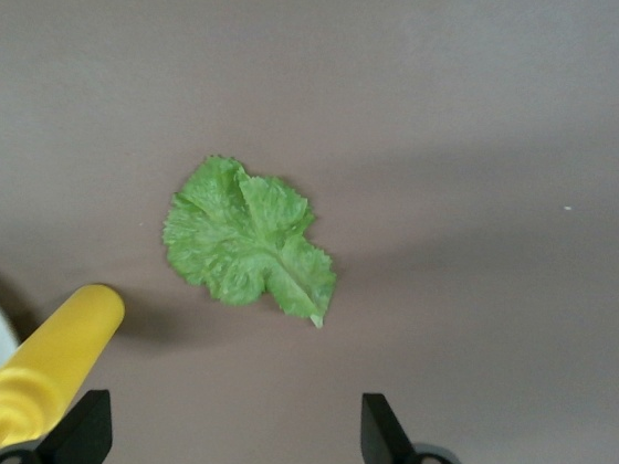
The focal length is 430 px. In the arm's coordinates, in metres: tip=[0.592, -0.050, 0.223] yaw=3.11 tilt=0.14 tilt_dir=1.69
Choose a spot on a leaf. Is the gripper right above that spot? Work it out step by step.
Leaf: pixel (244, 249)
Spot straight below the gripper: (247, 260)
Offset right in the picture ≈ -0.001 m
Offset up in the picture ≈ 0.009 m
Picture right, in the arm's axes = (cos(yaw), sin(yaw)) = (cos(3.11), sin(3.11)) = (-1.000, 0.032)
Picture up, in the arm's axes = (-sin(yaw), cos(yaw)) = (-0.032, -1.000)
Move = offset right × picture right + offset up × picture up = -0.001 × (-1.000, 0.032) + 0.009 × (-0.032, -1.000) = (0.001, -0.009) m
Goal = tip + move = (0.592, -0.050) + (0.001, -0.009) = (0.593, -0.059) m
Distance to move = √(0.001² + (-0.009)²) = 0.009 m
Lined up (within 0.02 m)? 0.009 < 0.02, so yes
